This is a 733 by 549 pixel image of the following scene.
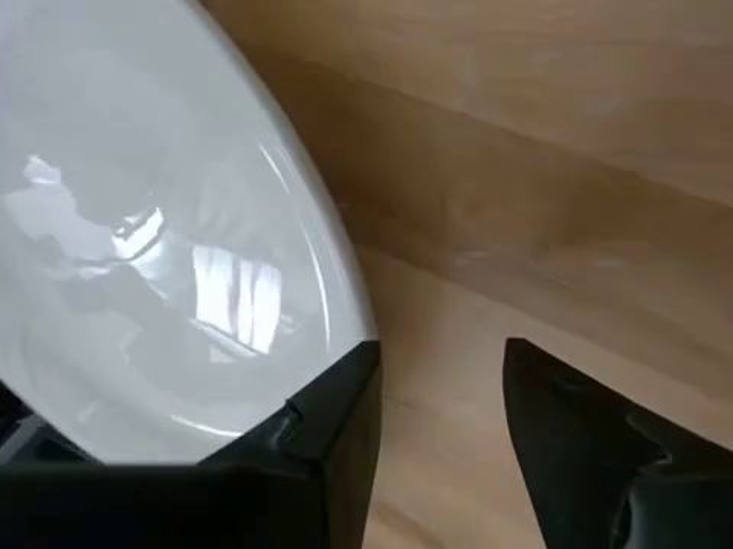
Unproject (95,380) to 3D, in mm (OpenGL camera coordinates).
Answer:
(-110, -43, -210)

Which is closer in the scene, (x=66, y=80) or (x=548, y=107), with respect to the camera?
(x=548, y=107)

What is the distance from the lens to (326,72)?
11.4 cm

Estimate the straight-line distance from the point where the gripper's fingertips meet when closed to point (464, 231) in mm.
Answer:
31

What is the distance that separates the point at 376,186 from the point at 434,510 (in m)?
0.124

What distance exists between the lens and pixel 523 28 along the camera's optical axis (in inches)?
3.55

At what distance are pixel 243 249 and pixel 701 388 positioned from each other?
12.5 cm

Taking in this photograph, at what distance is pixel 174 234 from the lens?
162 mm

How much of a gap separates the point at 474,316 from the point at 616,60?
0.068 metres

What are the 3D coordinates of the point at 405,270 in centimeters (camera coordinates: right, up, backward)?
(1.1, 0.1, -13.3)

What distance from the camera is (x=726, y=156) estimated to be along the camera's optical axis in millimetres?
85

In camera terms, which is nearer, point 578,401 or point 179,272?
point 578,401

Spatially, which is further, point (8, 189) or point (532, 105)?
point (8, 189)

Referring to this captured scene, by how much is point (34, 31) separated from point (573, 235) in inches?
6.27

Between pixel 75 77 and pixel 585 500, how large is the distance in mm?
168

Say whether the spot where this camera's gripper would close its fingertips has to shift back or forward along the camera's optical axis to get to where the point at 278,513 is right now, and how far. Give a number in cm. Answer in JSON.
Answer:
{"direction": "back", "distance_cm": 6.5}

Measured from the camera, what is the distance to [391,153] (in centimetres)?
11.7

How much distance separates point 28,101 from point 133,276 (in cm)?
6.4

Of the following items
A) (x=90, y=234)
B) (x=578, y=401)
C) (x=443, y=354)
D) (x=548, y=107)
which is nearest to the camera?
(x=578, y=401)

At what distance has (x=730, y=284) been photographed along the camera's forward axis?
0.095m

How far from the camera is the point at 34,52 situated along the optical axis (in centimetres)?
15.3

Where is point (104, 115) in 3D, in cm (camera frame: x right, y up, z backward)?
(-7.7, 4.7, -15.2)

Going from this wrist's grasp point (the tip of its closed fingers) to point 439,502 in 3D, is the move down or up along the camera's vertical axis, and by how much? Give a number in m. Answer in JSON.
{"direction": "down", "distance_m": 0.064}

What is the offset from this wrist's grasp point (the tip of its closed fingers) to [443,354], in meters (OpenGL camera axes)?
(0.004, -0.005, -0.032)

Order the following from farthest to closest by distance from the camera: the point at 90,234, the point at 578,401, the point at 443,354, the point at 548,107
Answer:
the point at 90,234 → the point at 443,354 → the point at 548,107 → the point at 578,401

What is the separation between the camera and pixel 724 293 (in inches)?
3.81

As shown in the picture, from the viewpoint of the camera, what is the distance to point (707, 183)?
88 millimetres
